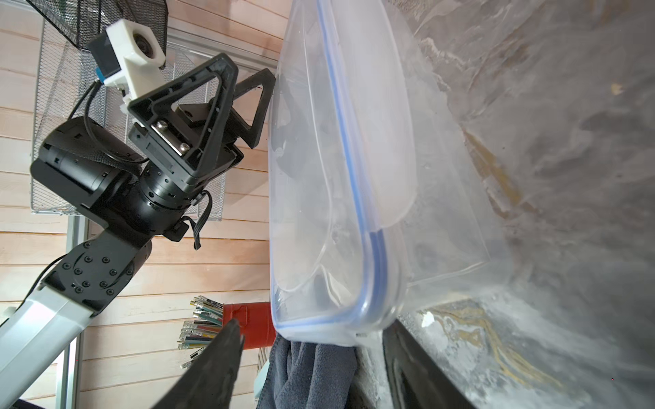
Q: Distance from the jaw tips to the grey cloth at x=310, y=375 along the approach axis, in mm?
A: roughly 62 millimeters
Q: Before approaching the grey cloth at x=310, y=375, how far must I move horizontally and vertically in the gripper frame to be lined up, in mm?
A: 4 millimeters left and 146 millimeters down
